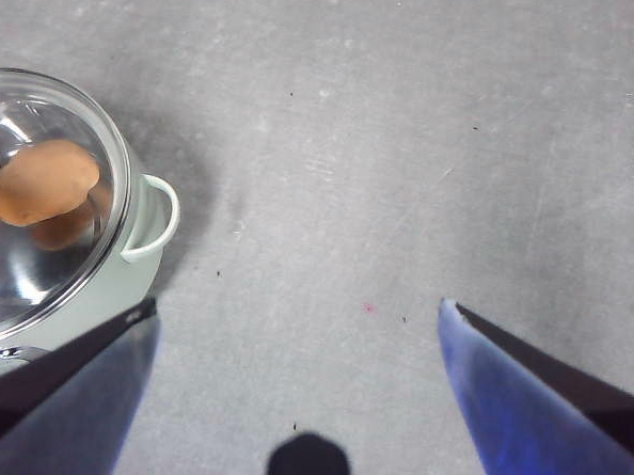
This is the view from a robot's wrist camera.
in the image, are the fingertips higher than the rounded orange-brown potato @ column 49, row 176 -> No.
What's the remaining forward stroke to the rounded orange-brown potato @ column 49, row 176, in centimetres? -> 27.9 centimetres.
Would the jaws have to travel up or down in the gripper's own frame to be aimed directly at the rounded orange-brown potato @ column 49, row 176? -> Down.
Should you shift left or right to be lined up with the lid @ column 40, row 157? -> Left.
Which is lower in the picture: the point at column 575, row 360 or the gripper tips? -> The point at column 575, row 360.
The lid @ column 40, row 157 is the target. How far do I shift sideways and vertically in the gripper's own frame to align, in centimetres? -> Left by 22.1 centimetres; down by 2.9 centimetres.
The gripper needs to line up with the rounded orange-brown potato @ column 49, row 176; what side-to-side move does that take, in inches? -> Left by 8.3 inches.
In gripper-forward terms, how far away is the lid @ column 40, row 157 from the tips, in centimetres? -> 28.7 centimetres.
